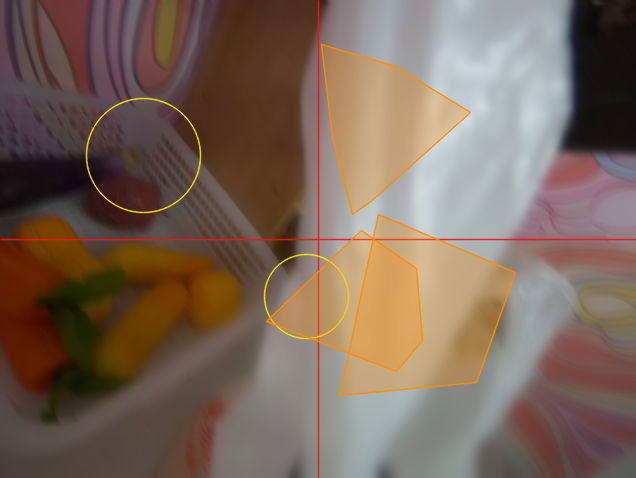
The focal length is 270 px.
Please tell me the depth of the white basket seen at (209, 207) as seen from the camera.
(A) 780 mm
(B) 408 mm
B
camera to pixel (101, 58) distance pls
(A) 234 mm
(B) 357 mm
B
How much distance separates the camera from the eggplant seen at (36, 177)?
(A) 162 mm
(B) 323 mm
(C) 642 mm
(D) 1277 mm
B
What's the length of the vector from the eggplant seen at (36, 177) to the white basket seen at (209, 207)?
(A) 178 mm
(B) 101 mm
A
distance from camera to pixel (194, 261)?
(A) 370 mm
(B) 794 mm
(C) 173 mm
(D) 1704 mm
A
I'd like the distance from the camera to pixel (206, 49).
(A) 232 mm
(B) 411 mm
B
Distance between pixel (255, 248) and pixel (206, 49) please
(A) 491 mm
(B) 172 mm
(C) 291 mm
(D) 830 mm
C
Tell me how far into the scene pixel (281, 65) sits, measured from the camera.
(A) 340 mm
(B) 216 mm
A
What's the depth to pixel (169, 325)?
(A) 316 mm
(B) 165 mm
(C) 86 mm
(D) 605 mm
A
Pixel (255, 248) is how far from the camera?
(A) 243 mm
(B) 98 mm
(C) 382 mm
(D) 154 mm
C
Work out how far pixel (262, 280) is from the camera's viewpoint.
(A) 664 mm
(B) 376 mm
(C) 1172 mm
B
